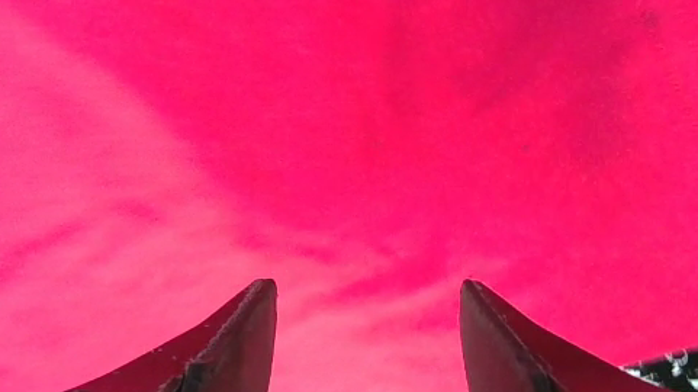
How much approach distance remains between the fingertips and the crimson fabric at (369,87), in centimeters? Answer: 4.4
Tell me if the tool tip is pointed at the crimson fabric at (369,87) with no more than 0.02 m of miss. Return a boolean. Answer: False
